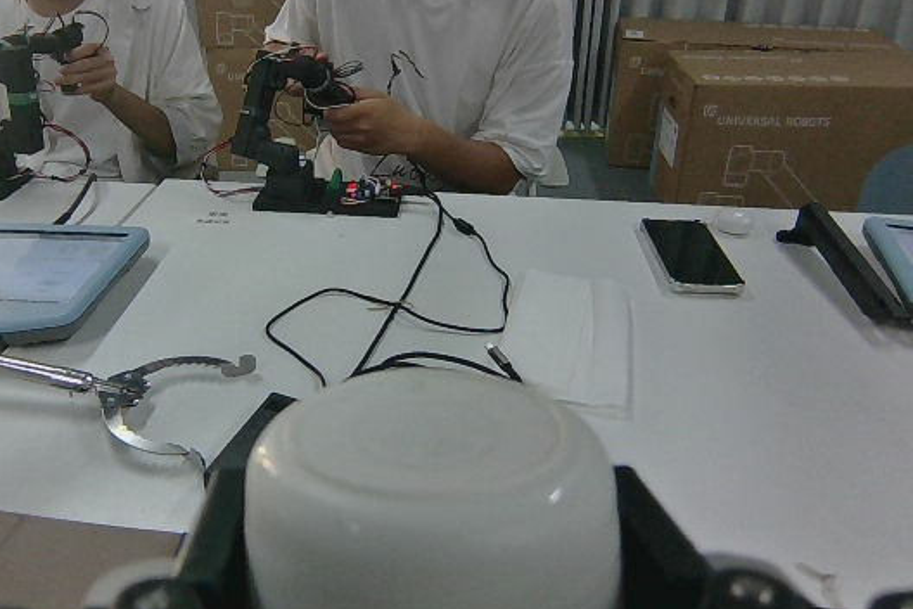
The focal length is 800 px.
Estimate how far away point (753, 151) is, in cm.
248.7
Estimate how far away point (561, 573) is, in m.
0.109
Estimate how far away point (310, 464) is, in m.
0.119
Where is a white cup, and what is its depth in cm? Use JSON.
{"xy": [422, 500], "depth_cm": 10.9}
